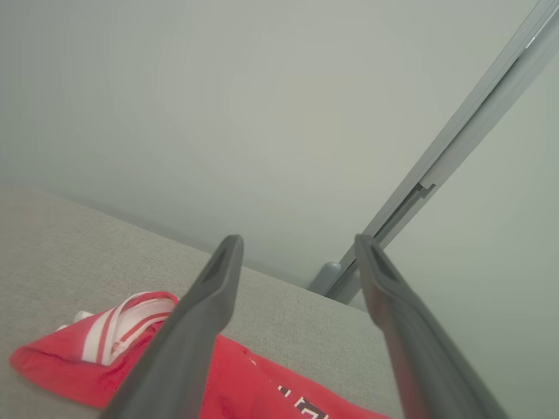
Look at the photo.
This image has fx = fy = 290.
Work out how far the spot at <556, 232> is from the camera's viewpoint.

I'd estimate 53.1 cm.

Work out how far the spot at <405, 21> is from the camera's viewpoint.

I'd estimate 40.2 cm.

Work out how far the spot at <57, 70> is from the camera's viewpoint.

I'd estimate 48.1 cm.

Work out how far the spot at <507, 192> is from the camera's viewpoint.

I'd estimate 50.9 cm.

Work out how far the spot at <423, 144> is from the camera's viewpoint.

I'd estimate 49.8 cm.

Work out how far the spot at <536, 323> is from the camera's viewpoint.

I'd estimate 64.6 cm.

